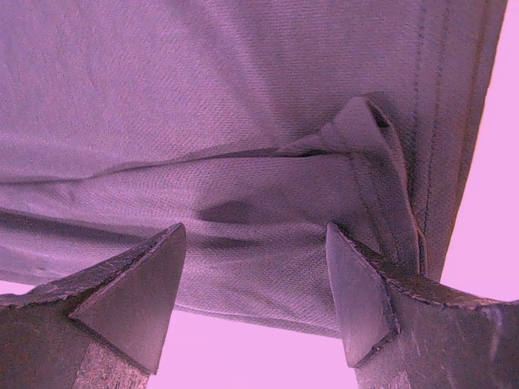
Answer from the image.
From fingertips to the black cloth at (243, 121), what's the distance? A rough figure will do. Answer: 51 mm
